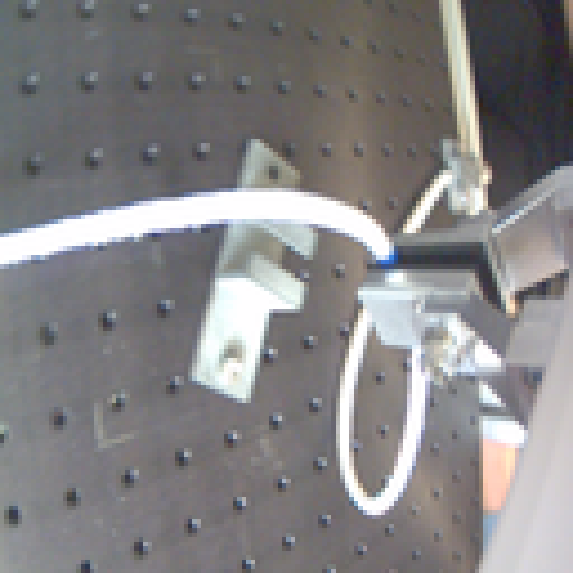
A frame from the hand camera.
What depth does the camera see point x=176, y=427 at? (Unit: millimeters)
It's roughly 195 millimeters from the lens.
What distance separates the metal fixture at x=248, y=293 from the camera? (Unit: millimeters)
Approximately 202 millimeters.
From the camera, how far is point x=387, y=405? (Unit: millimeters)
I'd say 272 millimeters.
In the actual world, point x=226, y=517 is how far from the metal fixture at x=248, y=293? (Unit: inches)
Somewhere around 3.1 inches.
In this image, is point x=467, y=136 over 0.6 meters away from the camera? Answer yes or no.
no
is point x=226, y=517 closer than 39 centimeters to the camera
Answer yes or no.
yes
